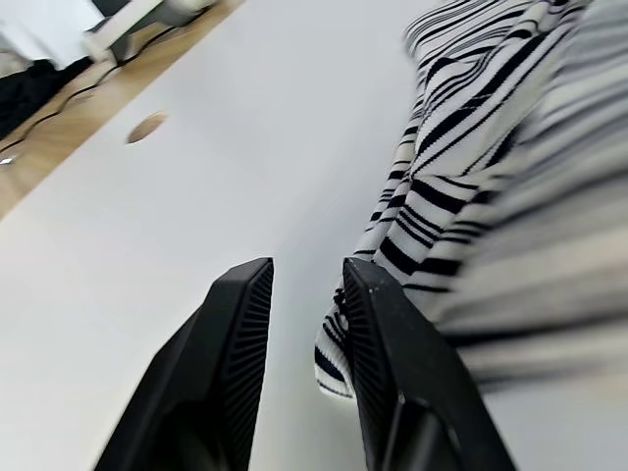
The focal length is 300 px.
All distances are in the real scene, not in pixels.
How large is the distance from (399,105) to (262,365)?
0.163 metres

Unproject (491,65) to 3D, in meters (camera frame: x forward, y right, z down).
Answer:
(0.155, 0.091, -0.098)

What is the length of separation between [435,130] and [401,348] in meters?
0.122

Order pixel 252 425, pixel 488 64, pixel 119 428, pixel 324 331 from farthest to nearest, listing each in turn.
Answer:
pixel 488 64 > pixel 324 331 > pixel 252 425 > pixel 119 428

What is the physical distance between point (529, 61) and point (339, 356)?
0.537 ft

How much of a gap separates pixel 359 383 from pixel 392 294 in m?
0.024

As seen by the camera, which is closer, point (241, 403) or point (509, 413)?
point (241, 403)

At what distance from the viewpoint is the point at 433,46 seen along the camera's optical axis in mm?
193

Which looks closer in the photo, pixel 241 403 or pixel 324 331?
pixel 241 403

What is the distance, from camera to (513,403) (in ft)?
0.290

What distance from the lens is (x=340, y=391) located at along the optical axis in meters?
0.091

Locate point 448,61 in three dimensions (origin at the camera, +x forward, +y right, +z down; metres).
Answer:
(0.176, 0.079, -0.113)

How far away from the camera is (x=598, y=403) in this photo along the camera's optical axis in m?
0.083

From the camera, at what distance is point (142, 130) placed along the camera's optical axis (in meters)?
0.324

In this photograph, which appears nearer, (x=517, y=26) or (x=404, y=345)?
(x=404, y=345)

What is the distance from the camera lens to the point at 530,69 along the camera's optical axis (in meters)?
0.137

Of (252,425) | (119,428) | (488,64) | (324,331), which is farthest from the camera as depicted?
(488,64)

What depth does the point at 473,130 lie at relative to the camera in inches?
5.16

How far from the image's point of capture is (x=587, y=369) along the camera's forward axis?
0.284ft

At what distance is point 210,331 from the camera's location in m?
0.061

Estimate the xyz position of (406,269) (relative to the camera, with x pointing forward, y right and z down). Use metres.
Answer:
(0.109, 0.033, 0.006)

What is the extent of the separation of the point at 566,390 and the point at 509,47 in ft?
0.547
